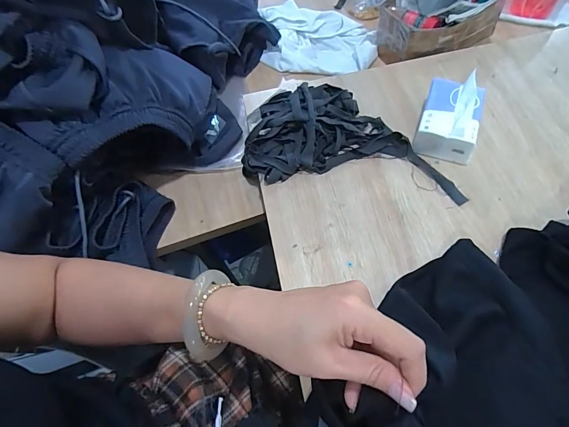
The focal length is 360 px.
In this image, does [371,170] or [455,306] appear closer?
[455,306]

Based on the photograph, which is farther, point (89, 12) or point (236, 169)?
point (236, 169)

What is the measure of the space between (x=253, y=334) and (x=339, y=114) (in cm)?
41.0

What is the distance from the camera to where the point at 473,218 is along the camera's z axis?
1.646 feet

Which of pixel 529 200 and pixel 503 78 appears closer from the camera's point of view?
pixel 529 200

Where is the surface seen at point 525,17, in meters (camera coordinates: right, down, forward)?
(0.520, -0.422, 0.738)

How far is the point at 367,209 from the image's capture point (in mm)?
525

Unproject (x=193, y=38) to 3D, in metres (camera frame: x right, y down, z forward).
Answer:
(-0.159, -0.308, 0.644)

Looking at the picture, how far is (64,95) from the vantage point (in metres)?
0.457

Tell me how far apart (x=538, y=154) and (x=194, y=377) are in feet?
1.927

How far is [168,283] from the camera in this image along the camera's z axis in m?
0.310

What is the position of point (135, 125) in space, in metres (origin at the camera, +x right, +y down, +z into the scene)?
(-0.197, -0.117, 0.493)

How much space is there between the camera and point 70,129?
46.9cm

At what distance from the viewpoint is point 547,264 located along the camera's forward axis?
1.378 feet

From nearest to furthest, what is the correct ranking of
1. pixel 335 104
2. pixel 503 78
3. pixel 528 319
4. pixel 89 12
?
pixel 528 319 → pixel 89 12 → pixel 335 104 → pixel 503 78

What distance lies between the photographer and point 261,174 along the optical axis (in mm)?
573

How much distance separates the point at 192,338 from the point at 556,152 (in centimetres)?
58.9

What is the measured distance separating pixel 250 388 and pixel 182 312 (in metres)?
0.214

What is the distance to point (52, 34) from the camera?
45.8 cm

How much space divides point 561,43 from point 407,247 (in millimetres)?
548

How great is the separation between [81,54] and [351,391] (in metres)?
0.482

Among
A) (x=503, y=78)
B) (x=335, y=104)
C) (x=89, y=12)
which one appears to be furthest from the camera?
(x=503, y=78)

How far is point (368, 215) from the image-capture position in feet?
1.708
